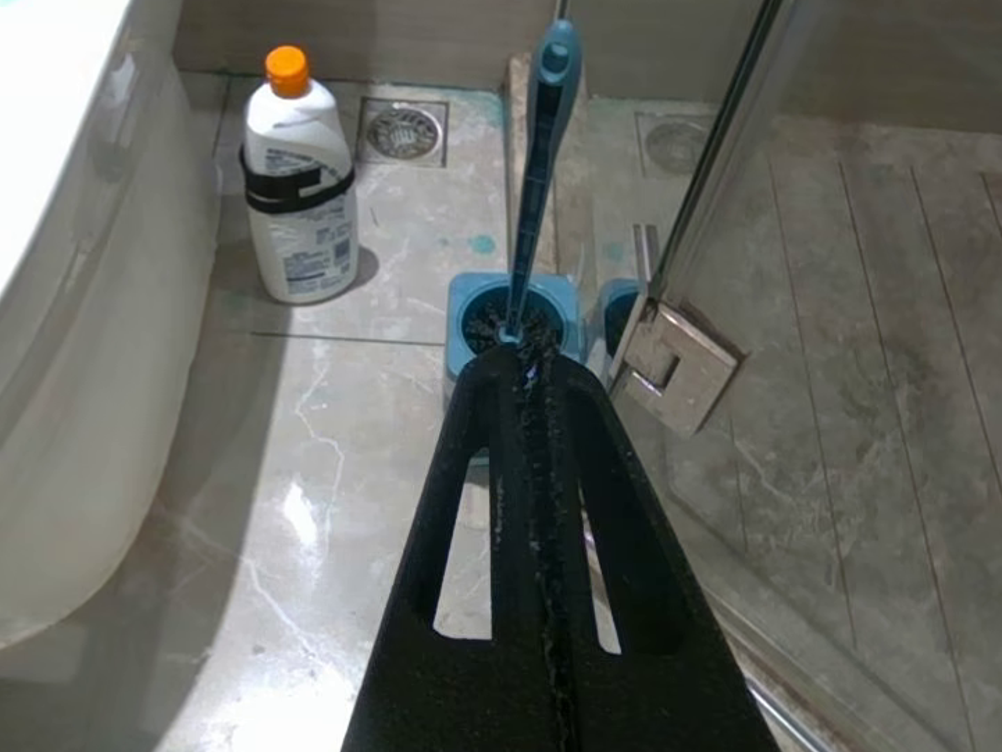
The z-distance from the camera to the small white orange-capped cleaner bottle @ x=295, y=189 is 71.6cm.
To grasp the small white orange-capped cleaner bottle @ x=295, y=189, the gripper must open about 9.0cm.
